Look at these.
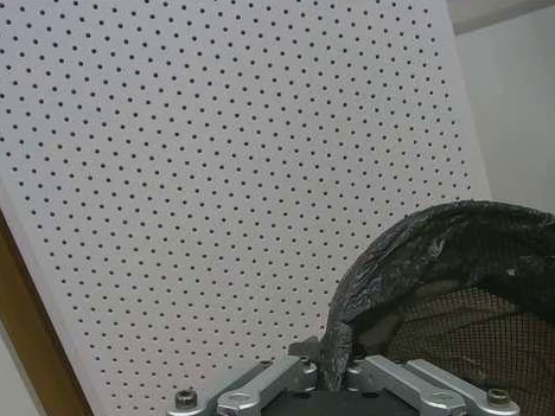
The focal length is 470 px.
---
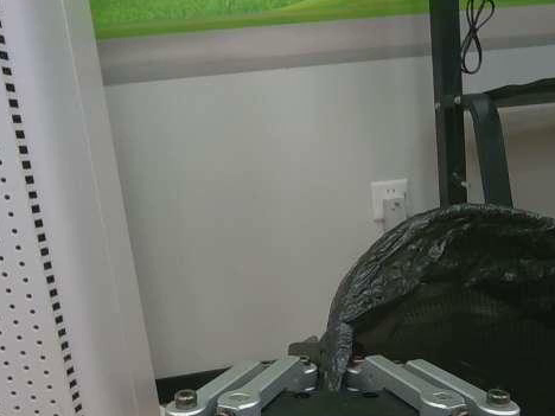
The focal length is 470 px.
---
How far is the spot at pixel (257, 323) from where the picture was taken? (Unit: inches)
40.9 in.
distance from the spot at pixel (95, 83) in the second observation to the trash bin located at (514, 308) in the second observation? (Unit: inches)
23.7 in.
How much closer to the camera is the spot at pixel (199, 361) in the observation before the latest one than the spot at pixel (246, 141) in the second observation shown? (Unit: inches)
17.8 in.
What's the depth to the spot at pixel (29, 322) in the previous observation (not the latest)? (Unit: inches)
23.3 in.
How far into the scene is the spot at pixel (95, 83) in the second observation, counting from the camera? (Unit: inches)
26.2 in.
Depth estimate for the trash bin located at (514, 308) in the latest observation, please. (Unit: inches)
10.8 in.
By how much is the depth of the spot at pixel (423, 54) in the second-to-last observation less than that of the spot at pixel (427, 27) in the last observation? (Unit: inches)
18.3 in.
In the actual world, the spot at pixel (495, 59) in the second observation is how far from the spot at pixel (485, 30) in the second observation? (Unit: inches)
2.6 in.
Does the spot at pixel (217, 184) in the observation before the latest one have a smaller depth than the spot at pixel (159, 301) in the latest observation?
Yes.
